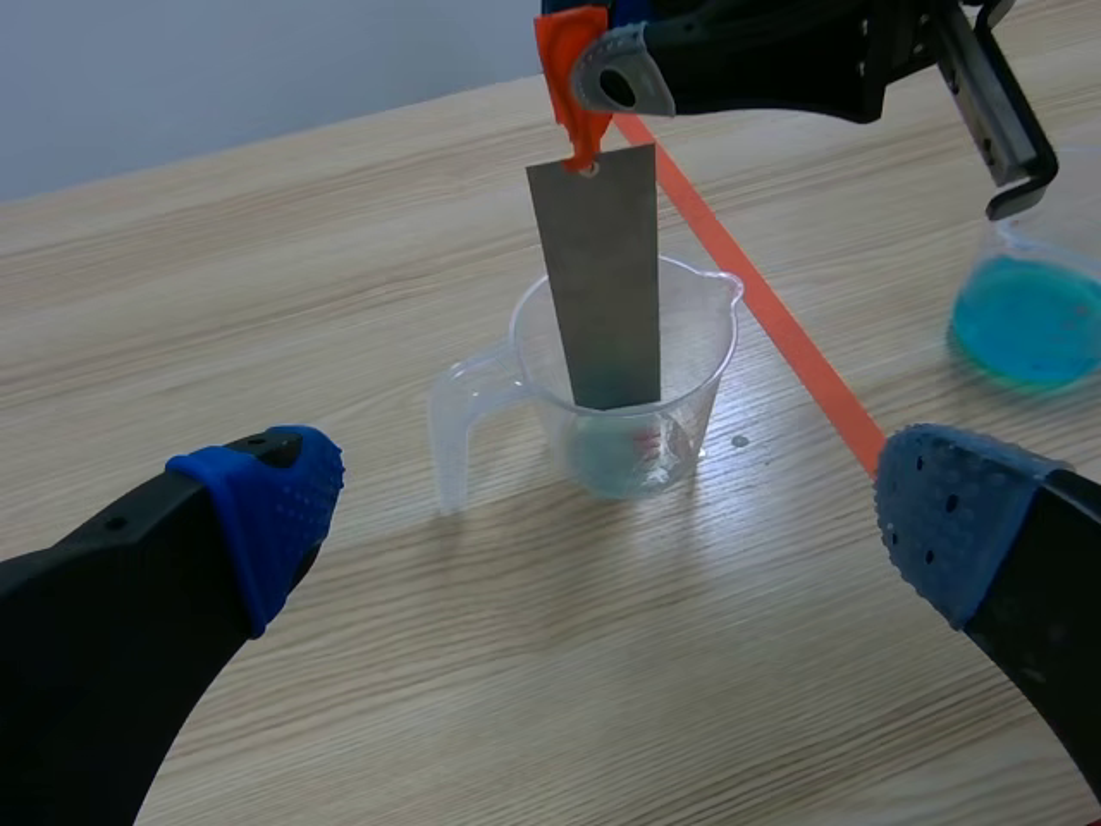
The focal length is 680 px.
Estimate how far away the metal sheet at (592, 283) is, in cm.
25.3
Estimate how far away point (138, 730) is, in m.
0.075
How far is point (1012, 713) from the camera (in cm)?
26.0
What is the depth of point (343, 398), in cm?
38.2
